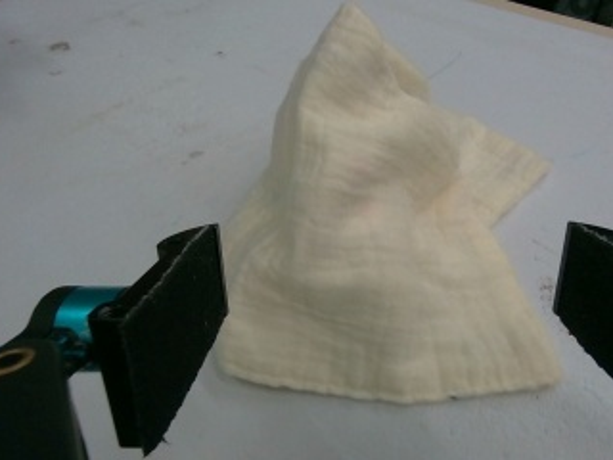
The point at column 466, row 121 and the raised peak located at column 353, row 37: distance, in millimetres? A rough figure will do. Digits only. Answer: 145
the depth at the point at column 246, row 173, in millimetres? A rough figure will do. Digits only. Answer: 257
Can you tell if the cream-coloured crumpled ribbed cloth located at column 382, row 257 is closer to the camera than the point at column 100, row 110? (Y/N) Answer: Y.
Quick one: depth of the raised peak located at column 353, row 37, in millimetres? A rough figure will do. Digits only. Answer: 161
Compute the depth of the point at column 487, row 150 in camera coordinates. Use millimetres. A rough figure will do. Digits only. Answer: 252
